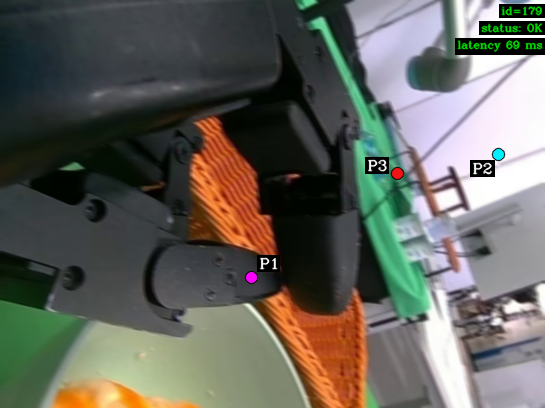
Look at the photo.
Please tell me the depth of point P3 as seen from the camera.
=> approximately 55.8 in
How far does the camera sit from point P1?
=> approximately 6.2 in
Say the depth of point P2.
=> approximately 77.6 in
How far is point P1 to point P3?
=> approximately 52.1 in
